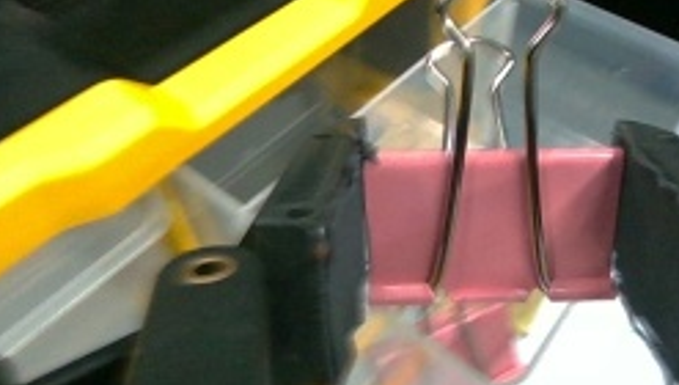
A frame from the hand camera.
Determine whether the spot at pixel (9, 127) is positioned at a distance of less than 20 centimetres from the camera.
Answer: yes
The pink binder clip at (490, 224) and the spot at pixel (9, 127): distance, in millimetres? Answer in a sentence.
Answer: The segment joining the pink binder clip at (490, 224) and the spot at pixel (9, 127) has a length of 93 millimetres.
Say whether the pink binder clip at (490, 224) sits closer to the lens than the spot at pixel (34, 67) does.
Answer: yes
